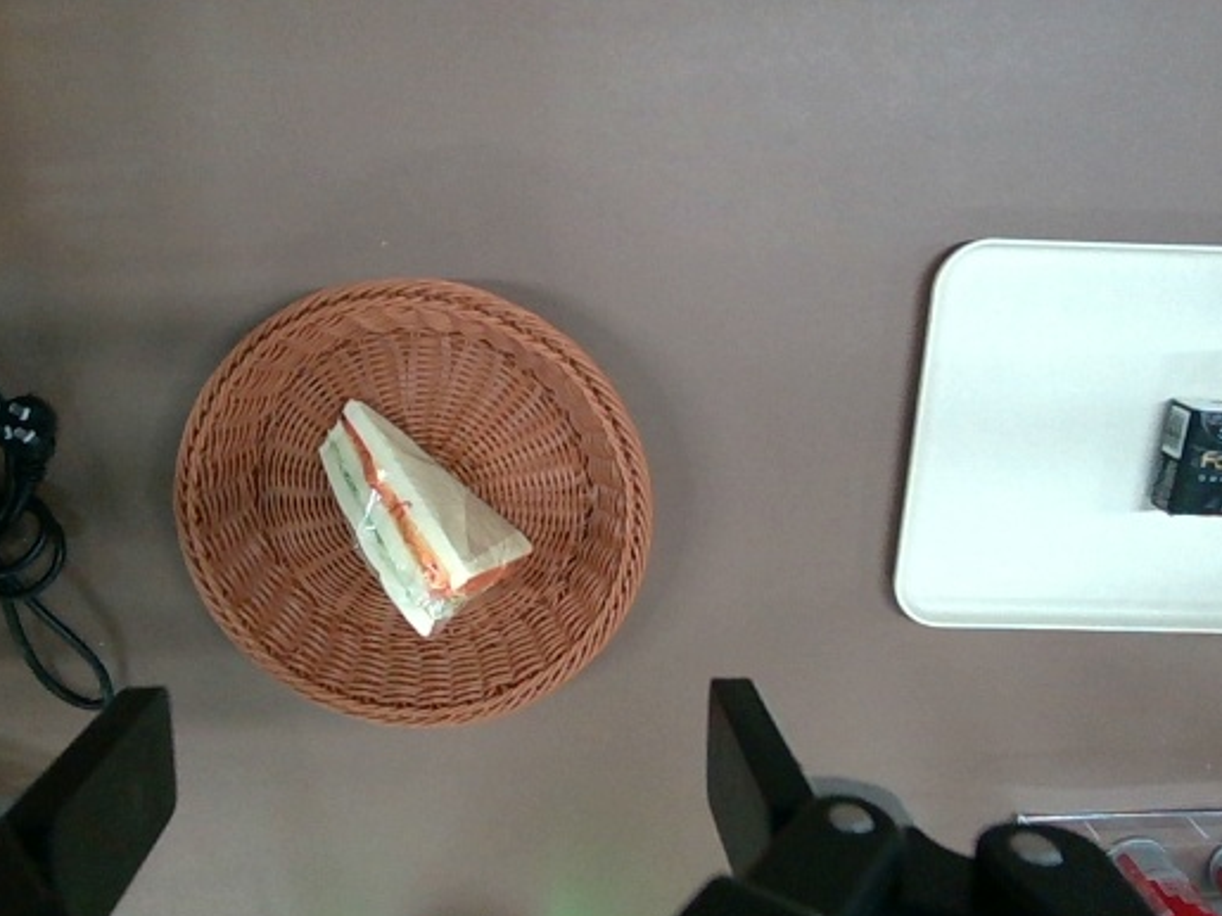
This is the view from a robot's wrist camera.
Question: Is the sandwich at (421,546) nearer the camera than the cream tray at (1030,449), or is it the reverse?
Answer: sandwich

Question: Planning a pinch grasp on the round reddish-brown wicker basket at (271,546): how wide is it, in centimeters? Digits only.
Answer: 29.2

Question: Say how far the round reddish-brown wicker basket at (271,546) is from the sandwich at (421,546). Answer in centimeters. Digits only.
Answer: 15.4

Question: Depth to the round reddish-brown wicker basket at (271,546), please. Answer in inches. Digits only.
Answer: 24.2

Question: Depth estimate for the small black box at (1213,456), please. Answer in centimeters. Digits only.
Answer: 57.6

